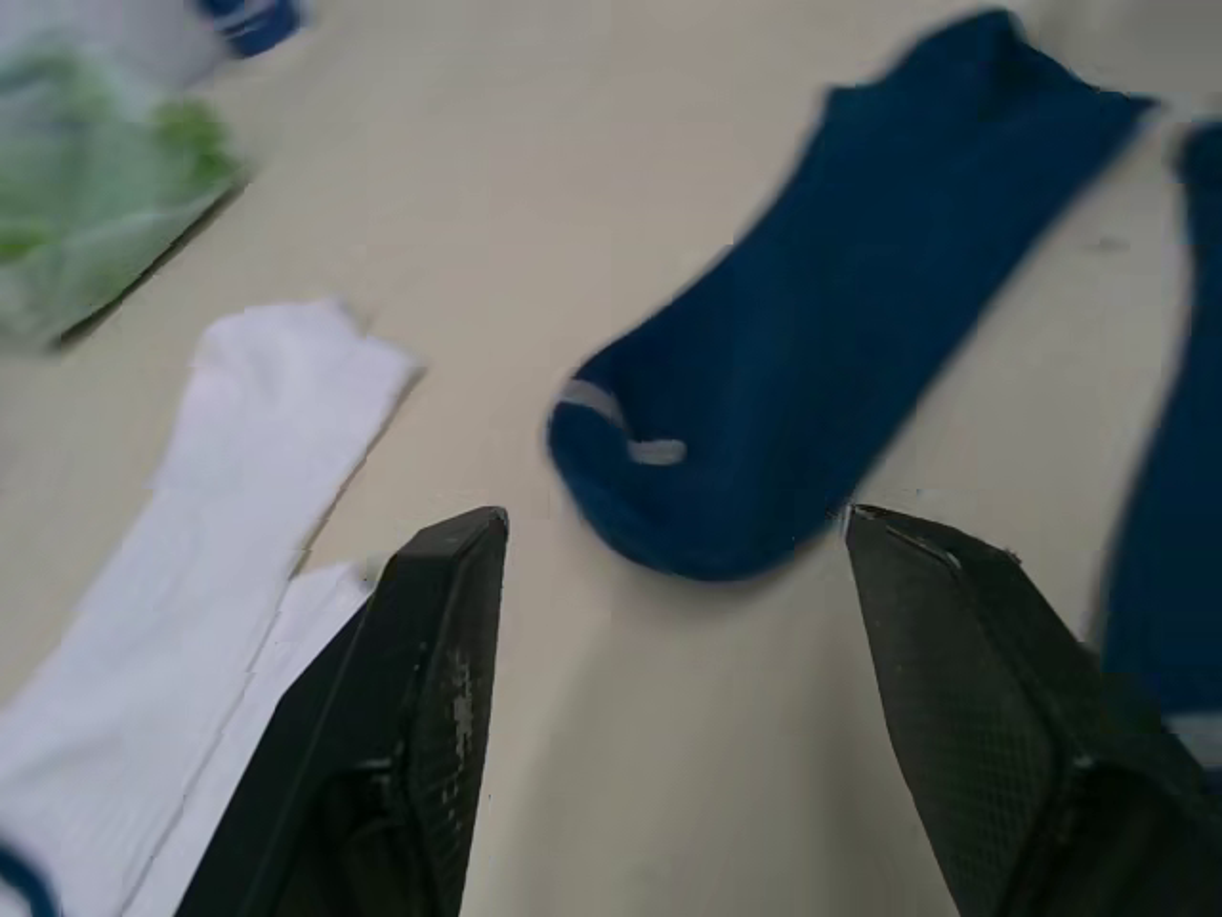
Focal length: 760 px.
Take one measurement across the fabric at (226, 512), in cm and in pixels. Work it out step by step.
Real size ≈ 19.4 cm
Edge pixels: (37, 867), (337, 306)
Size in the image = sqrt((337 - 37)^2 + (867 - 306)^2) = 636 px
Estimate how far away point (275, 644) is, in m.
0.196
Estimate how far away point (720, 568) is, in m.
0.153
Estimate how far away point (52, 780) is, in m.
0.195
